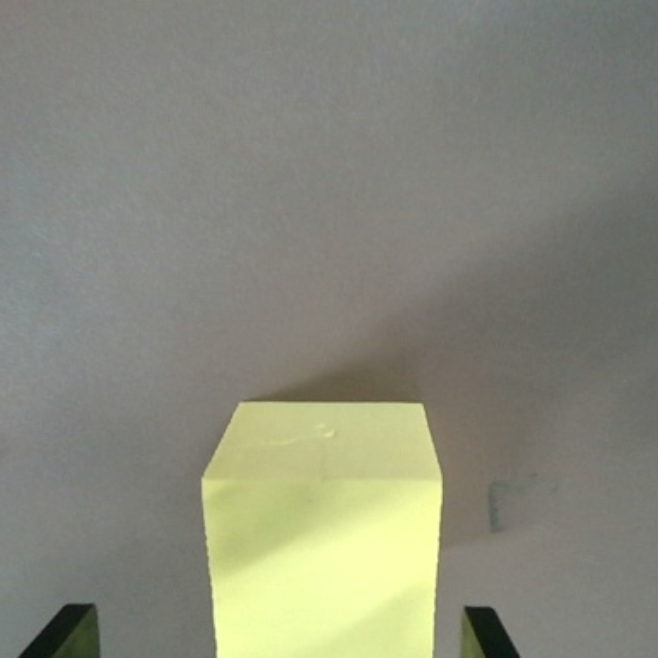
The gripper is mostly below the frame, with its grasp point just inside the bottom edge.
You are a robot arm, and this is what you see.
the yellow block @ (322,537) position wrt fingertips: right by 1.1 cm, then up by 2.4 cm, then forward by 1.3 cm
